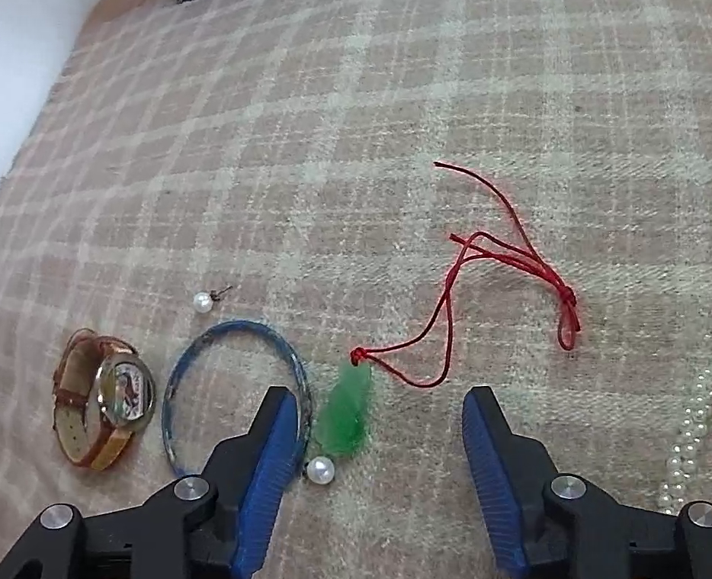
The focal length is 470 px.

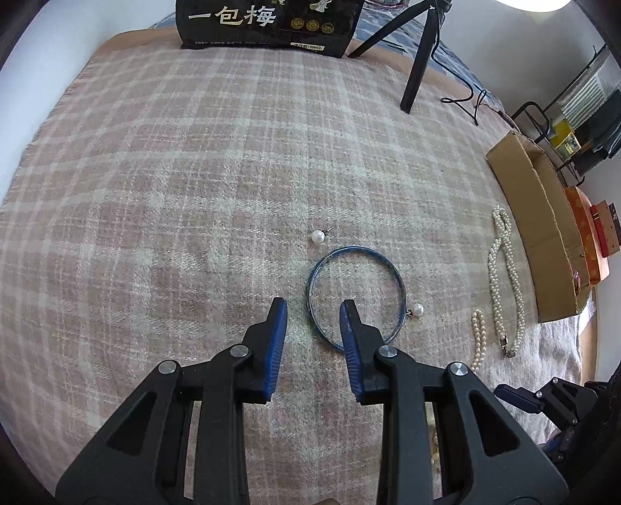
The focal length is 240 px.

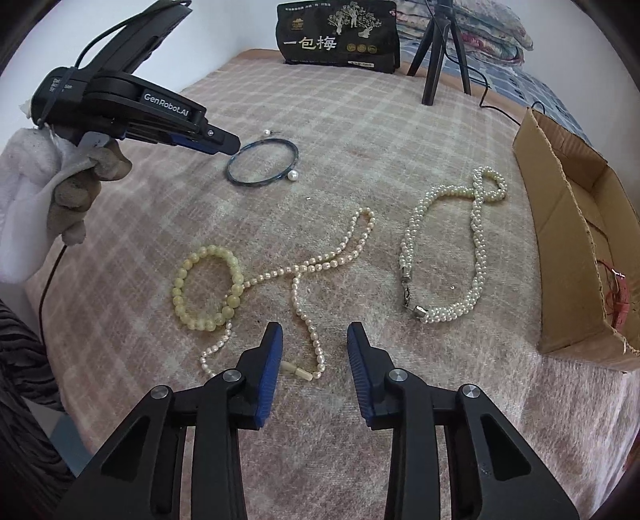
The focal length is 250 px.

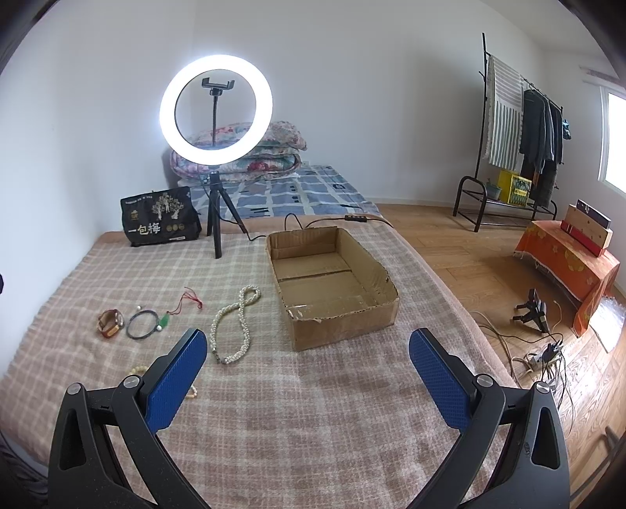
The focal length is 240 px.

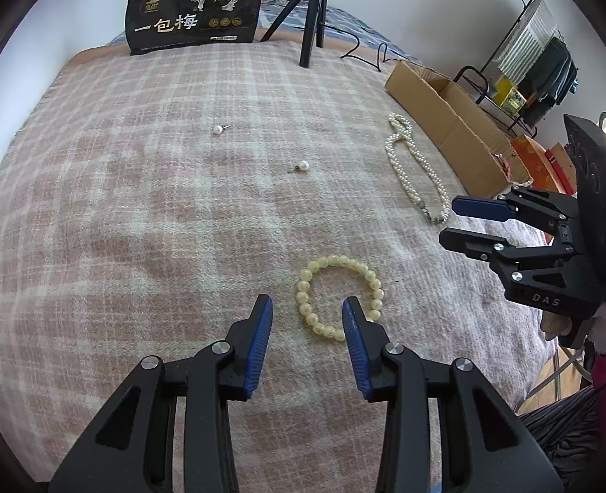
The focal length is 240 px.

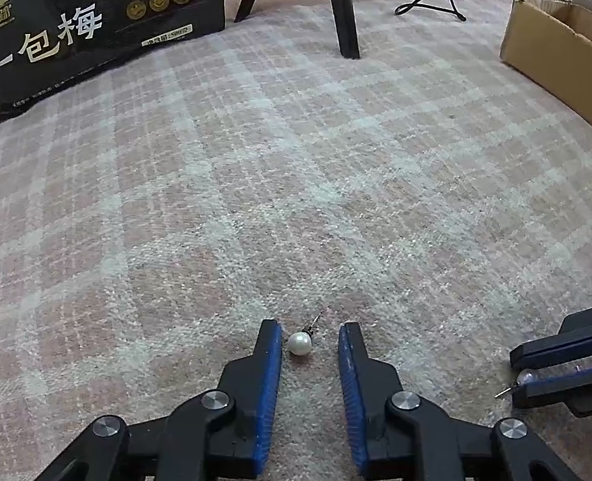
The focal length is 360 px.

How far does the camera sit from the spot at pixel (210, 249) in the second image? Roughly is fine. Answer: Depth: 13 centimeters.
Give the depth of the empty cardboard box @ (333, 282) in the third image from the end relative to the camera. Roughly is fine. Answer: 46 centimeters from the camera.
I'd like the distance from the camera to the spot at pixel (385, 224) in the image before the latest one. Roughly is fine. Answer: It's roughly 19 centimeters from the lens.
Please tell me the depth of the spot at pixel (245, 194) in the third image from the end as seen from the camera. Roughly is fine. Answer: I'd estimate 103 centimeters.
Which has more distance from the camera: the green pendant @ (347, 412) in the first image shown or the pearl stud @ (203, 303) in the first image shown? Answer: The pearl stud lies farther out.
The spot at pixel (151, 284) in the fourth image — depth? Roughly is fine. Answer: 44 centimeters.
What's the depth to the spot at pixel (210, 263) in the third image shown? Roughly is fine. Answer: 16 centimeters.
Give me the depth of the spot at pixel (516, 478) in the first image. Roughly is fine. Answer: I'd estimate 8 centimeters.
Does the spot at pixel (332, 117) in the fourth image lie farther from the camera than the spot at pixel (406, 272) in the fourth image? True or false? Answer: true
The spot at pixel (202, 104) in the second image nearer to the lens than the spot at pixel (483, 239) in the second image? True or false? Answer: true
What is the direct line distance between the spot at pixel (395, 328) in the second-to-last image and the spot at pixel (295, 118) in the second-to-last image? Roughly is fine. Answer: approx 22 centimeters
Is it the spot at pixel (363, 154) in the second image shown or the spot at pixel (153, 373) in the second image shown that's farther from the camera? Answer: Looks like the spot at pixel (363, 154) in the second image shown.
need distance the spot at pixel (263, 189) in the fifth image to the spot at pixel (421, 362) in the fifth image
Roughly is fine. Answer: About 16 centimeters apart.
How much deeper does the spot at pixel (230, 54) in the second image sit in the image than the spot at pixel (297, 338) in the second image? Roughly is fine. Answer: Approximately 8 centimeters.
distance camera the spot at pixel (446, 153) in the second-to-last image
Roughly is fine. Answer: I'd estimate 27 centimeters.
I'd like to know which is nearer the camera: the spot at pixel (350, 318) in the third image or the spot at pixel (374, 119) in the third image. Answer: The spot at pixel (350, 318) in the third image sits closer.
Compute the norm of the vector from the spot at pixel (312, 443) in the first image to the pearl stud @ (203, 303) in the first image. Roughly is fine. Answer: Best guess: 8 centimeters.
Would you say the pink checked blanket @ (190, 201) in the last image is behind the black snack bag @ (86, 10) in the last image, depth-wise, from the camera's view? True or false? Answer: false
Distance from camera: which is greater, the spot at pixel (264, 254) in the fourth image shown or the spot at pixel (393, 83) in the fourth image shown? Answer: I'd go with the spot at pixel (393, 83) in the fourth image shown.
